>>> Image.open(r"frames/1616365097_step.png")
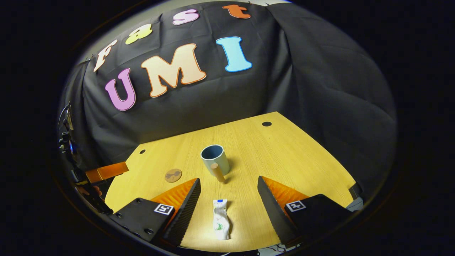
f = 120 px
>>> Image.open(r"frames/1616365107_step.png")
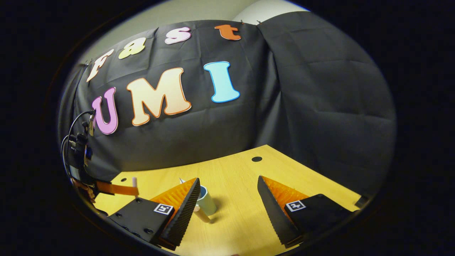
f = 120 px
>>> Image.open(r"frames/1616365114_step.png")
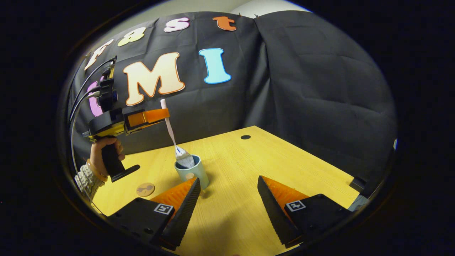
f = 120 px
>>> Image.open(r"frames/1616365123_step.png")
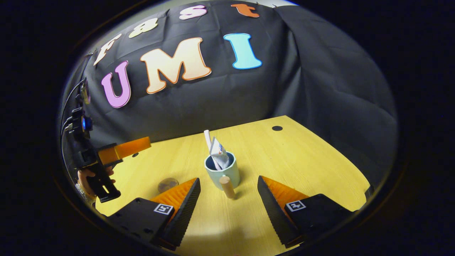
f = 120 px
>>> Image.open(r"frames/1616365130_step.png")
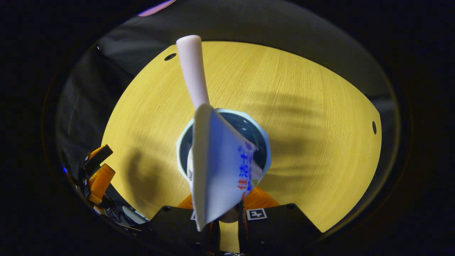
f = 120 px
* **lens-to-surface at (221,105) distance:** 21.0 centimeters.
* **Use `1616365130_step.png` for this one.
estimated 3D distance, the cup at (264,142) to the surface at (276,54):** 32.6 centimeters.
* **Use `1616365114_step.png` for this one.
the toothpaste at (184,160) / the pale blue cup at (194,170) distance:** 4.4 centimeters.
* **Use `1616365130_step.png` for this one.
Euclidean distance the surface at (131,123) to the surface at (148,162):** 14.4 centimeters.
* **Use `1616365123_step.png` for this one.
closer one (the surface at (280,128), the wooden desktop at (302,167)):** The wooden desktop at (302,167).
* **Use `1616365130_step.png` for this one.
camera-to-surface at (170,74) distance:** 25.8 centimeters.
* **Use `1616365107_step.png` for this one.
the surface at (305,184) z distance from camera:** 28.0 centimeters.
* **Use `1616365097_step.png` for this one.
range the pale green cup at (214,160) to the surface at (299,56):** 87.7 centimeters.
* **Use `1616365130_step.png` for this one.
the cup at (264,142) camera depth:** 8.9 centimeters.
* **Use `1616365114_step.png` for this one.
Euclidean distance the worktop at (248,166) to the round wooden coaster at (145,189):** 38.1 centimeters.
